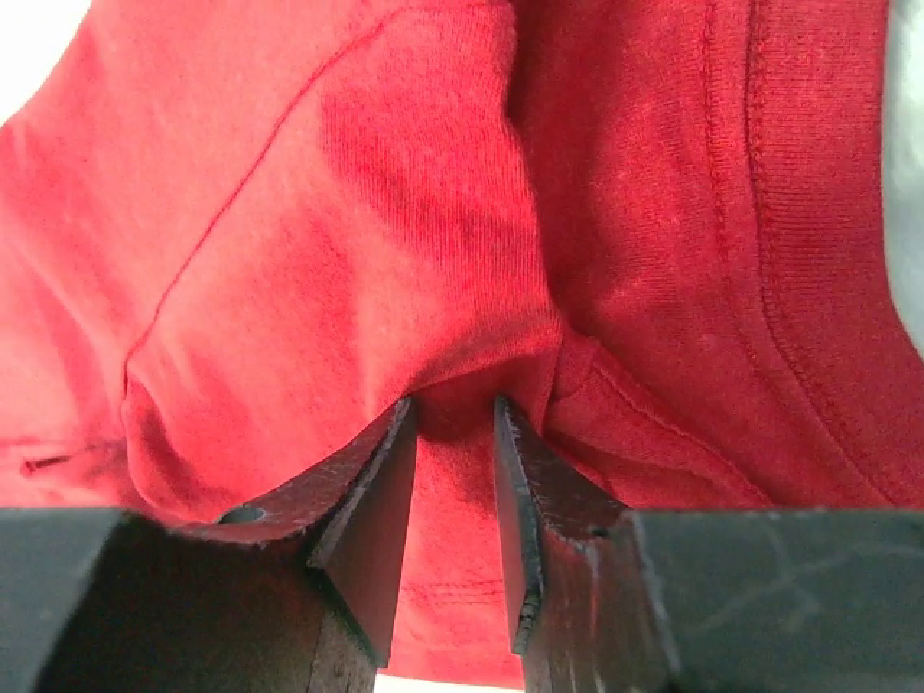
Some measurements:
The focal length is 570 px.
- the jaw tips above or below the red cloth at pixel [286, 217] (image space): Below.
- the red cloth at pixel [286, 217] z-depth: 0.138 metres.
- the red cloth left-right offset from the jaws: Left 0.040 metres.
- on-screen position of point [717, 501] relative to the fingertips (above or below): Below.
